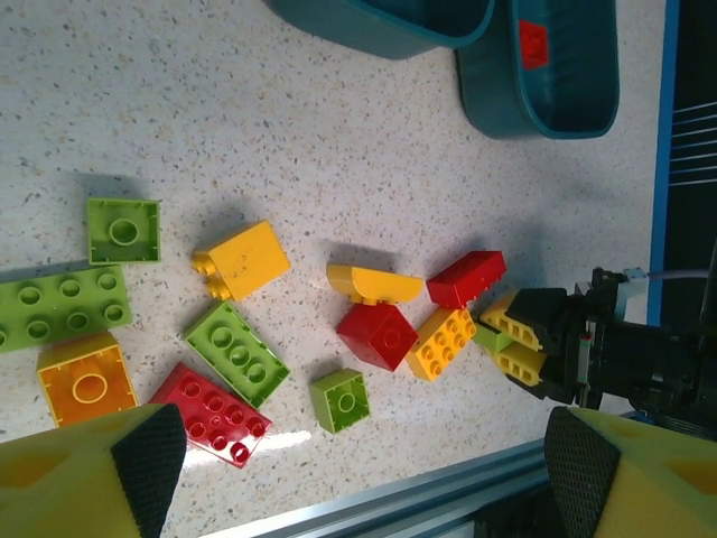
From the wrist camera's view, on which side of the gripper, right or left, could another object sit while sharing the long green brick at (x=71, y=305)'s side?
Left

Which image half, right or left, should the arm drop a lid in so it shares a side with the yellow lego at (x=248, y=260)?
Left

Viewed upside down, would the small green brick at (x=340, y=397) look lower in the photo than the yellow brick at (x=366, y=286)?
No

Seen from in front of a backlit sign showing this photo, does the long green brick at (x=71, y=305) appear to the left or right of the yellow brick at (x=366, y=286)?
Left

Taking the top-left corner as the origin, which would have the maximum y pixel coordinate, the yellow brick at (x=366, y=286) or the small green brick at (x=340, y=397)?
The small green brick

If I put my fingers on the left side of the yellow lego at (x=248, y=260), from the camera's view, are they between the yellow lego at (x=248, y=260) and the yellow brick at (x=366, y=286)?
No

